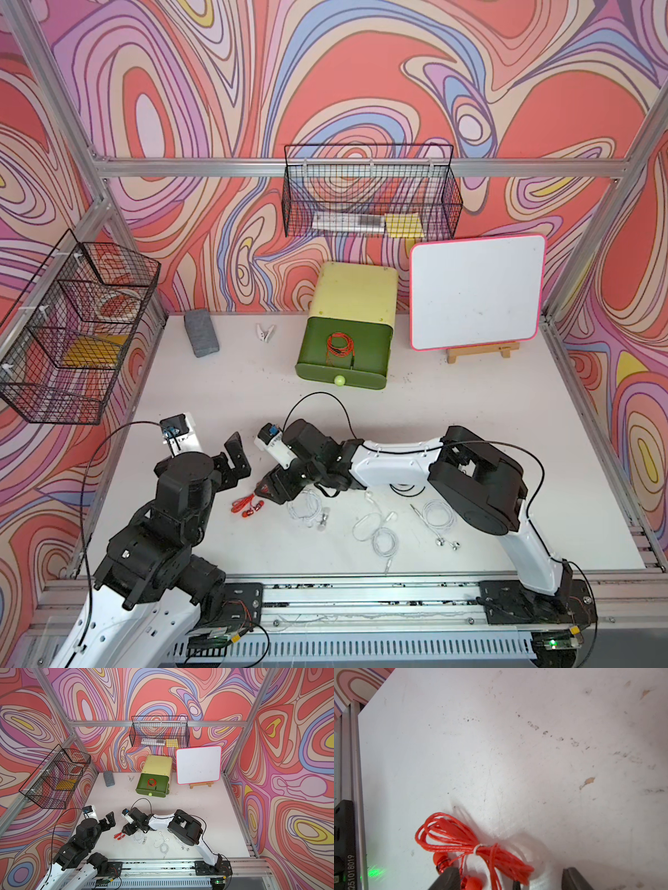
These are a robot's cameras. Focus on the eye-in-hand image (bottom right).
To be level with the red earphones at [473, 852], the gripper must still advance 2.7 cm.
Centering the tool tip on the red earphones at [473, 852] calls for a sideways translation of 3.0 cm left.
